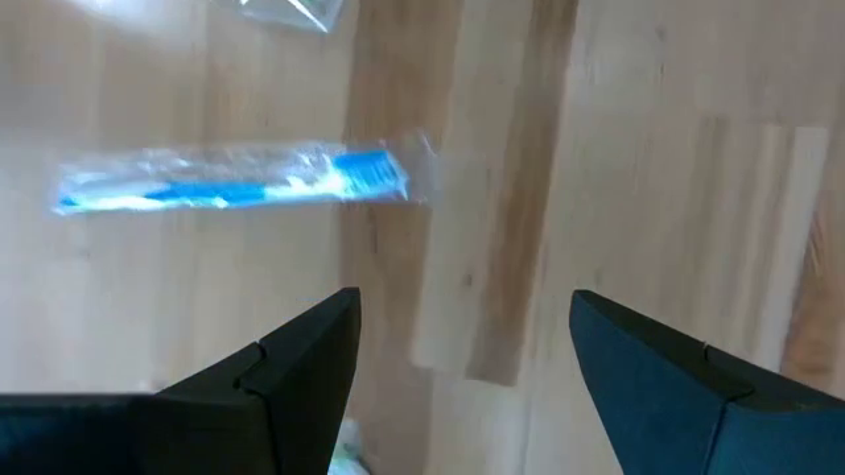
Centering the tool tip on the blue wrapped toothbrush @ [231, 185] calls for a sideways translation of 10.1 centimetres left.
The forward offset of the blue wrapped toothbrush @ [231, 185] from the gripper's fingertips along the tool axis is 9.9 centimetres.
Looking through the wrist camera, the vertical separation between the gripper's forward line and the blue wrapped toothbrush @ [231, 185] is 1.2 centimetres up.
